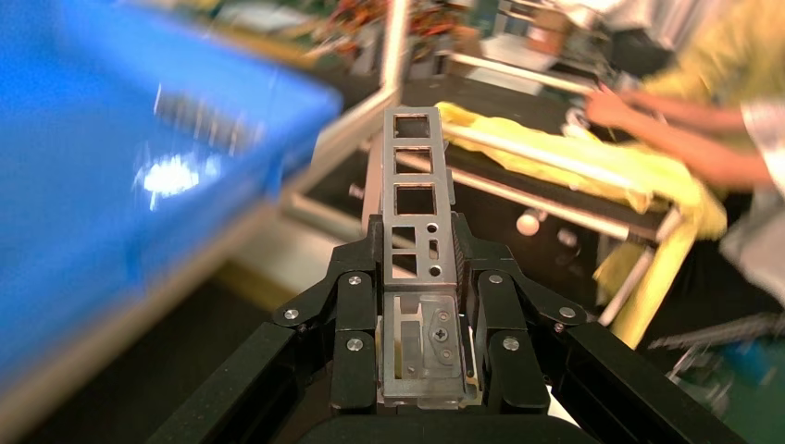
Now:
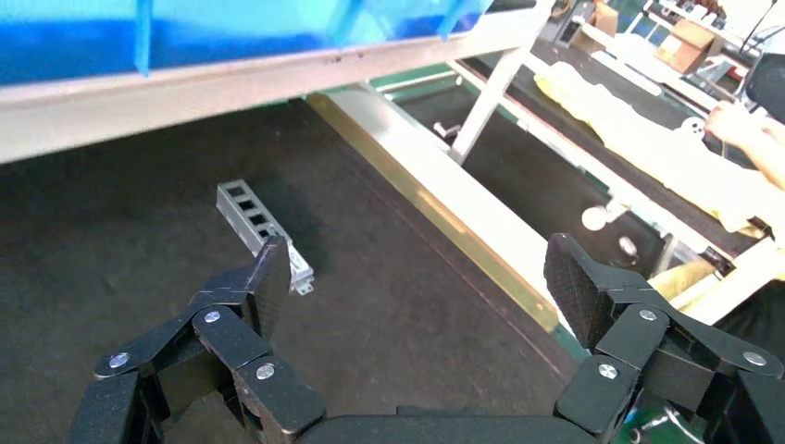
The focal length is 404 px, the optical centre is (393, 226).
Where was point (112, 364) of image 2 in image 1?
on the gripper
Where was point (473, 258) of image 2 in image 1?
hidden
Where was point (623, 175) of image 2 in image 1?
[531, 191]
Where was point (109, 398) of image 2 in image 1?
on the gripper
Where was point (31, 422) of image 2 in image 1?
out of view
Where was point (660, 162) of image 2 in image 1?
[558, 169]
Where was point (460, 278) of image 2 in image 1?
hidden
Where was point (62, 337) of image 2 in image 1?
out of view
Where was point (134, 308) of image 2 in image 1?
out of view
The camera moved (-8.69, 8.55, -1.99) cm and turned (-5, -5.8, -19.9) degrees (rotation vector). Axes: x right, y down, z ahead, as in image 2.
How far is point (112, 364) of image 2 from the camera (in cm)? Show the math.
In image 1: it moves with the camera, so can't triangulate
Depth ~ 9.1 cm
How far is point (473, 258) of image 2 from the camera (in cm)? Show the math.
In image 1: hidden, so can't triangulate
Depth ~ 48.4 cm
